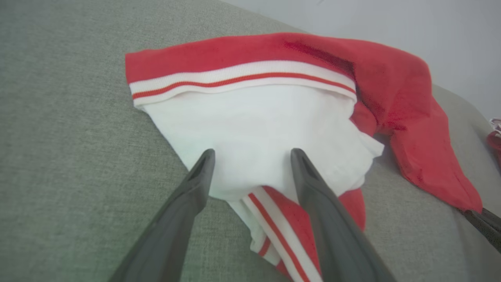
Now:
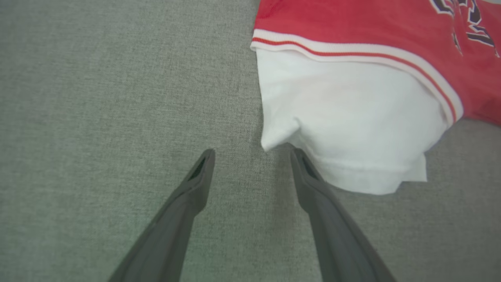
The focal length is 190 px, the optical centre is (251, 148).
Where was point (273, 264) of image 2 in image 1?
out of view
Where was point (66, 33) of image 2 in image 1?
out of view
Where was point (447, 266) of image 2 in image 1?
out of view
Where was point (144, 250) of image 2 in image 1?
on the gripper
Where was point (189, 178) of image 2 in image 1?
on the gripper
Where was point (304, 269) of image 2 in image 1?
out of view
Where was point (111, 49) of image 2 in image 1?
out of view
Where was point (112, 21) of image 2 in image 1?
out of view
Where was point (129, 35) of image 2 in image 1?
out of view
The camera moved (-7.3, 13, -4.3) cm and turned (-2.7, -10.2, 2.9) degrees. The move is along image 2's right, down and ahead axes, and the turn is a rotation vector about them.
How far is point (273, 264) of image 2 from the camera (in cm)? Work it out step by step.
Match in image 1: out of view, so can't triangulate
Depth ≈ 10.6 cm
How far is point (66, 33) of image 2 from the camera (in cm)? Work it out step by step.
Match in image 1: out of view, so can't triangulate
Depth ≈ 12.8 cm
